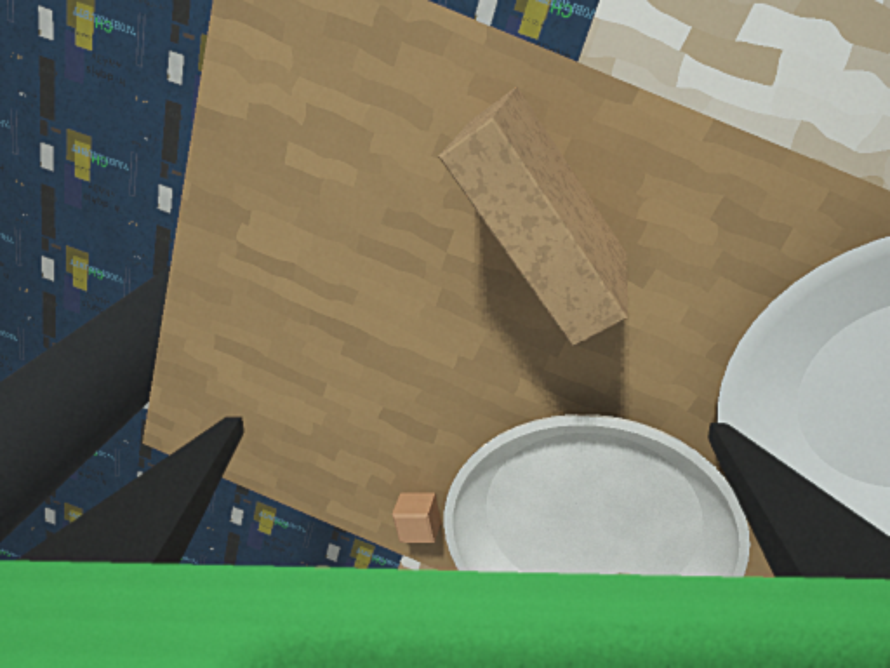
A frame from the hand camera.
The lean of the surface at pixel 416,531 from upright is 90°.
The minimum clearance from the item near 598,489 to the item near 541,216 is 6 centimetres.
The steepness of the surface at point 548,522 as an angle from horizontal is 0°.
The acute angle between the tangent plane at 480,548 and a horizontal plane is 39°.
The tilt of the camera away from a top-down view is 30°.
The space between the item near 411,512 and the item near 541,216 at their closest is 14 centimetres.
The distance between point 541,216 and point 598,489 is 17 centimetres.
